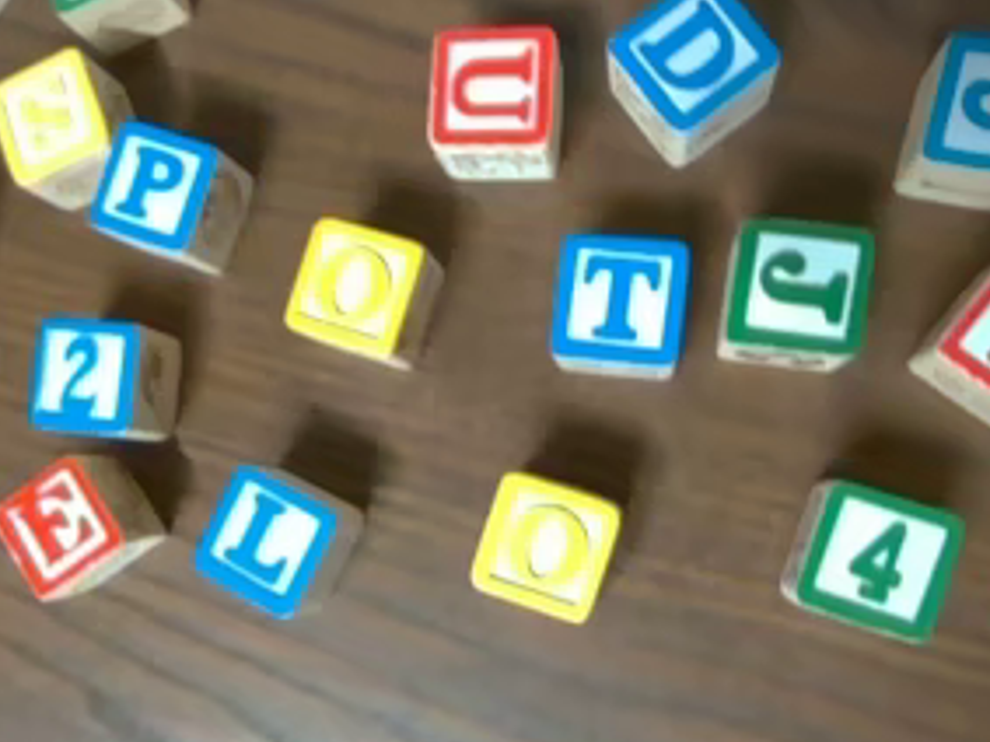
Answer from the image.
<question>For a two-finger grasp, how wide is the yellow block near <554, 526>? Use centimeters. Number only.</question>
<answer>3.0</answer>
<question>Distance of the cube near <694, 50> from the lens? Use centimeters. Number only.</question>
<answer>27.0</answer>
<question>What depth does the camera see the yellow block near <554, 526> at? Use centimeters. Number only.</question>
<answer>27.4</answer>
